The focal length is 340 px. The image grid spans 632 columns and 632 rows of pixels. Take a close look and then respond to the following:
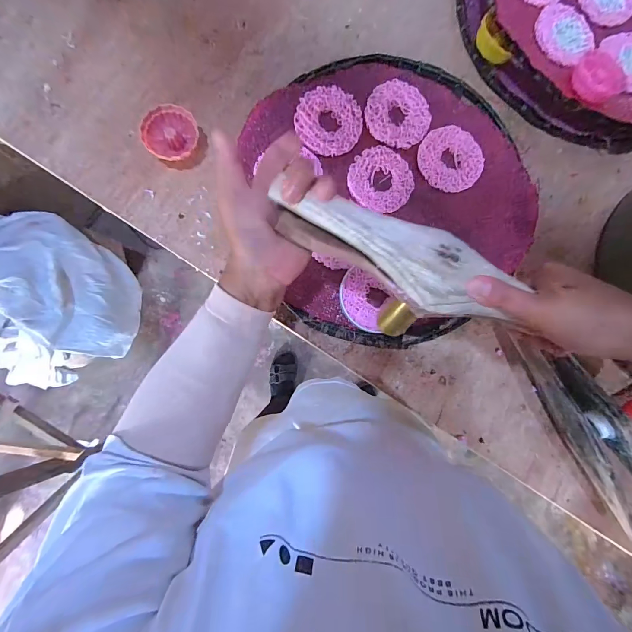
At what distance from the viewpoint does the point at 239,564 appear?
20.0 cm

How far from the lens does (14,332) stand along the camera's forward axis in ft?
3.112

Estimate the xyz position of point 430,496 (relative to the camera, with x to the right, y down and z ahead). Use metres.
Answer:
(0.084, 0.131, 0.251)

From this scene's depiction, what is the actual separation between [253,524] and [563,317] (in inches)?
9.79

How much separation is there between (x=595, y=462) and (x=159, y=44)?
69.6 centimetres

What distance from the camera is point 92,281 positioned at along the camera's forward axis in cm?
102.1

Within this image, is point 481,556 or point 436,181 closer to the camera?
point 481,556

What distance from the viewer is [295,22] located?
426 millimetres

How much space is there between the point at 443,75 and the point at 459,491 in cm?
47.1

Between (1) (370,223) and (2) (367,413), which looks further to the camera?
(2) (367,413)

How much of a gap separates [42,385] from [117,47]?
103.2cm

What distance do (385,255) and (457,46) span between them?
0.379 m

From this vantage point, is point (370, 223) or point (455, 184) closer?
point (370, 223)

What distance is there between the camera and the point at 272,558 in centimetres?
20.5

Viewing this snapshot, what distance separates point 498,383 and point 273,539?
0.337 meters

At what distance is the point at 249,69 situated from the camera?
41.3cm

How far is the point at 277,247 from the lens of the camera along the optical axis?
284 millimetres

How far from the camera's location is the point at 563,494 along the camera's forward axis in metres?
0.420

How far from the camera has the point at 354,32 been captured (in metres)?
0.431

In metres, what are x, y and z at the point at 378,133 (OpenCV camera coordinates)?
(0.076, -0.224, 0.411)

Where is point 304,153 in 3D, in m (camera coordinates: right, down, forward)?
(-0.013, -0.193, 0.401)
